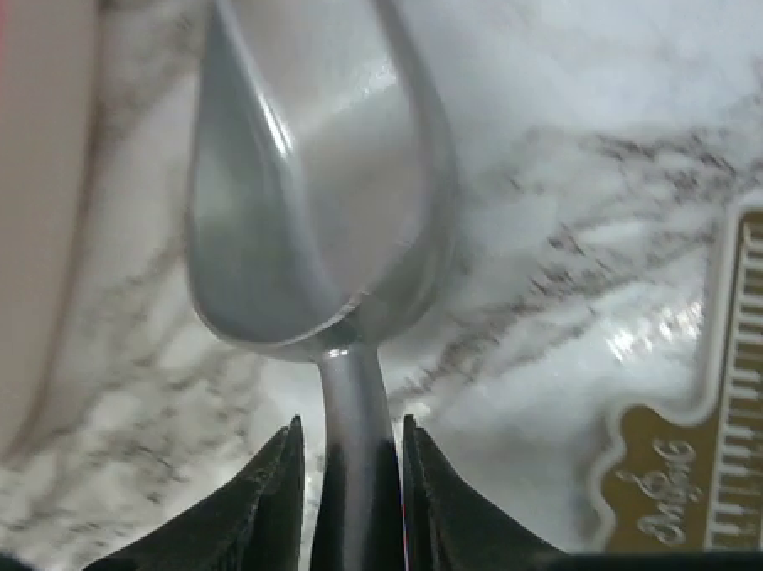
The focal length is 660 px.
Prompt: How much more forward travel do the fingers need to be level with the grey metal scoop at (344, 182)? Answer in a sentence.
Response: Along the gripper's pointing direction, the grey metal scoop at (344, 182) lies ahead of the fingertips by 7.4 centimeters.

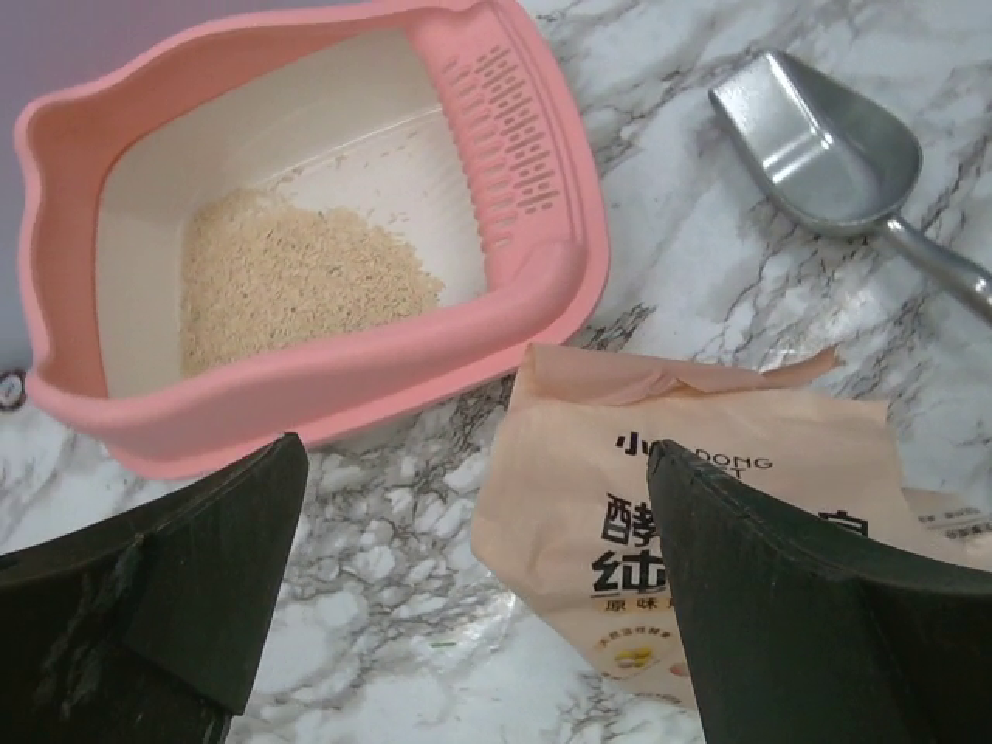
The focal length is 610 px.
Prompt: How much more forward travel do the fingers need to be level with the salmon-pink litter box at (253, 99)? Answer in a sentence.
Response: Along the gripper's pointing direction, the salmon-pink litter box at (253, 99) lies ahead of the fingertips by 37.2 centimeters.

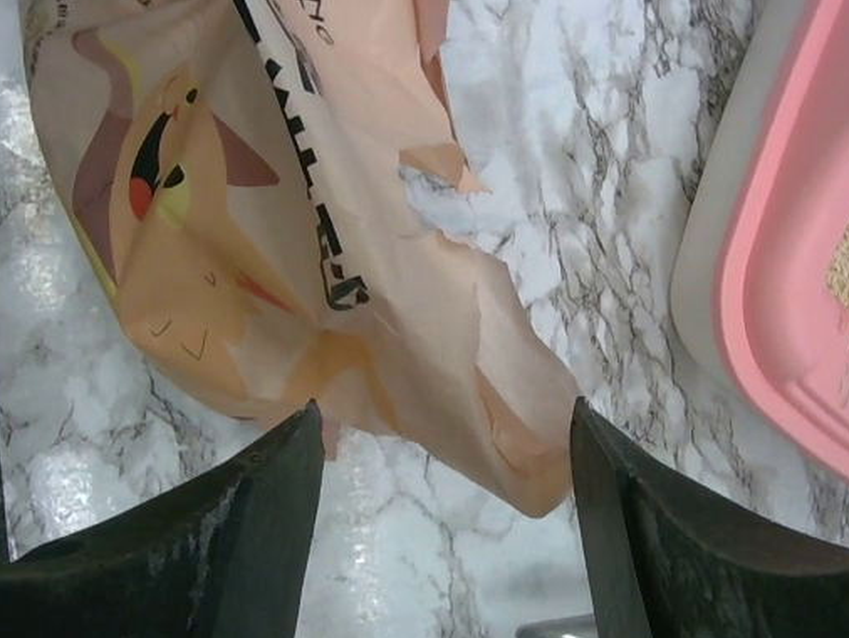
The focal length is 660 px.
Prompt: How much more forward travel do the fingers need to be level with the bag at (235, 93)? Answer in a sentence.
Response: Along the gripper's pointing direction, the bag at (235, 93) lies ahead of the fingertips by 7.8 centimeters.

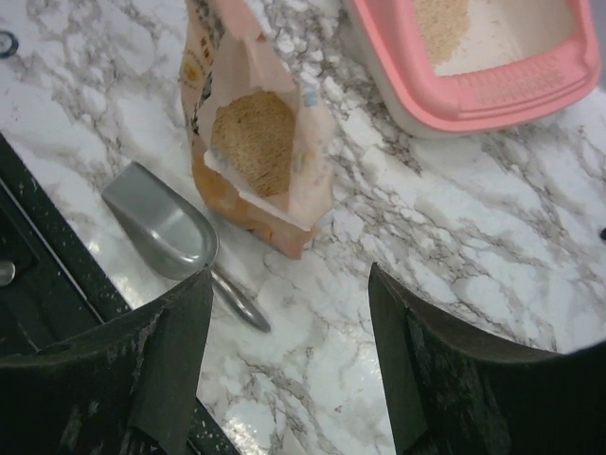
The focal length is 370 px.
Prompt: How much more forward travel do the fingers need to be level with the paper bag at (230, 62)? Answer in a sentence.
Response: Along the gripper's pointing direction, the paper bag at (230, 62) lies ahead of the fingertips by 14.8 centimeters.

